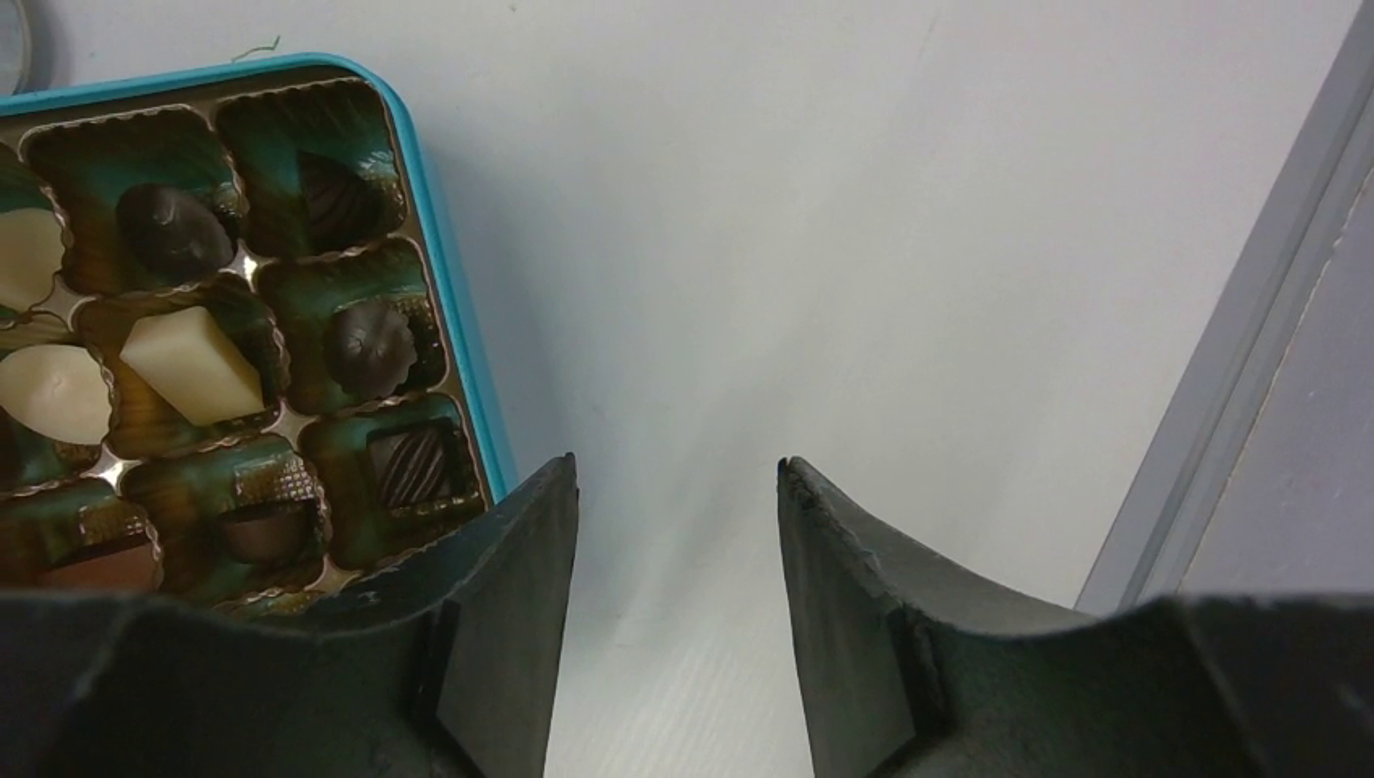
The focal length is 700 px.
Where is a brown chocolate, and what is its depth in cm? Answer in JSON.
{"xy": [264, 527], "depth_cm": 20.0}
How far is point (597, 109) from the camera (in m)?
0.248
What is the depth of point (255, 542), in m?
0.201
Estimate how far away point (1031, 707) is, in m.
0.047
